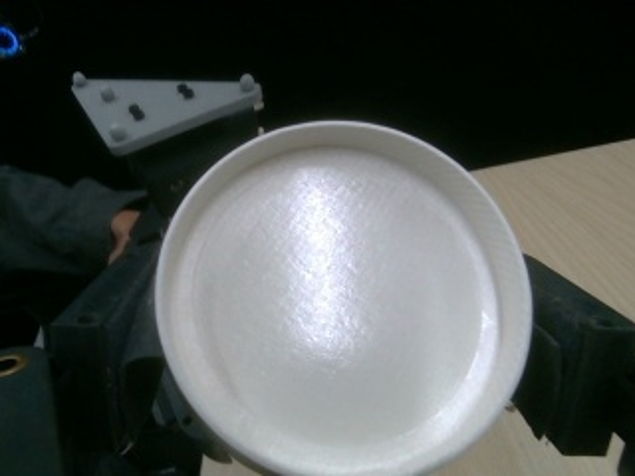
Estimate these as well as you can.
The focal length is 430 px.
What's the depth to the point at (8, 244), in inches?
13 inches
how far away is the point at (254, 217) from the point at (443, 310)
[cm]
4 centimetres
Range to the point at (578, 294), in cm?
8 centimetres
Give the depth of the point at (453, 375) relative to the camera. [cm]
7 centimetres
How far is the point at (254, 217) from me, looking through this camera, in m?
0.08 metres
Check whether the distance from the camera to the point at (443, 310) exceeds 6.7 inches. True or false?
False
